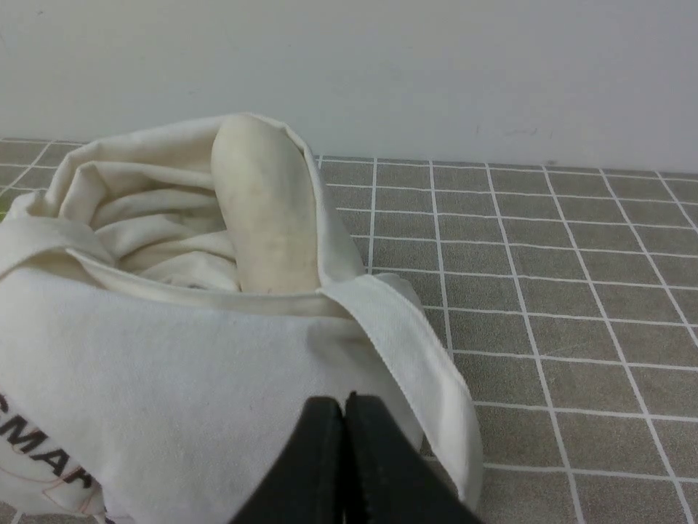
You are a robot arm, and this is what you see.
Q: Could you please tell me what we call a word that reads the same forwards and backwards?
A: A palindrome.
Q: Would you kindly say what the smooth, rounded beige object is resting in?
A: It is resting in a white cloth bag.
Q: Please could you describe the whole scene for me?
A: A white fabric bag with a strap and some dark printed lettering sits on a grey surface marked with white grid lines. A smooth, rounded beige object pokes out of the bag, and a plain pale wall is behind it. The dark tips of a gripper are visible at the bottom.
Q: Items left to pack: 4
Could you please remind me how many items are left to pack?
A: There are 4 items left to pack.
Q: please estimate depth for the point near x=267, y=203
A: Approx. 11.1 inches.
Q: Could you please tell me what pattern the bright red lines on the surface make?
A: The lines are actually white rather than red, and they form a grid.
